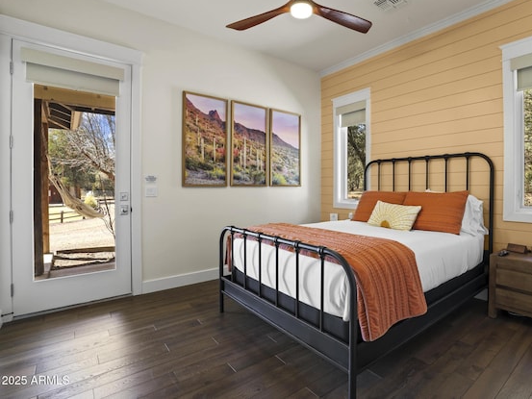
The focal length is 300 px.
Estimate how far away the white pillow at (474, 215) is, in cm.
295.8
